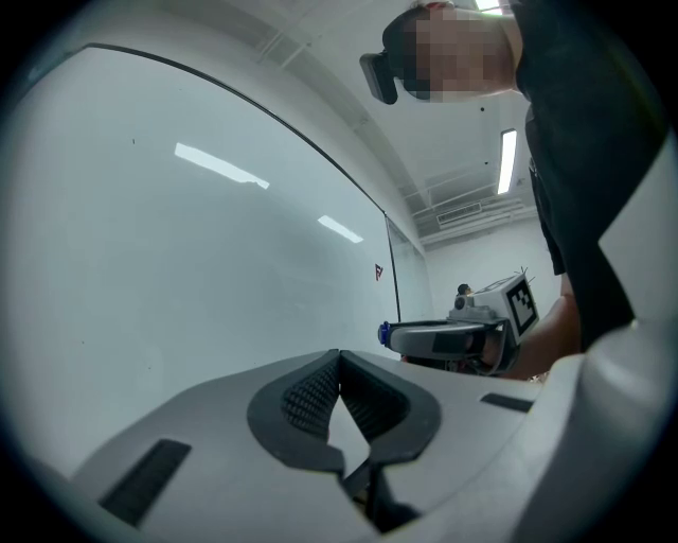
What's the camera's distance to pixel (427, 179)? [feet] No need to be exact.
The z-distance from the camera to pixel (427, 179) is 8 feet.

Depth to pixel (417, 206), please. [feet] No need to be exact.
From the lens, pixel (417, 206) is about 10 feet away.

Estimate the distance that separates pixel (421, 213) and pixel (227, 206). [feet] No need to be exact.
The straight-line distance between pixel (421, 213) and pixel (227, 206) is 12 feet.

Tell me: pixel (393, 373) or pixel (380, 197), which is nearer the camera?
Out of pixel (393, 373) and pixel (380, 197), closest to the camera is pixel (393, 373).

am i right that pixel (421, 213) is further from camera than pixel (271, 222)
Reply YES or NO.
YES

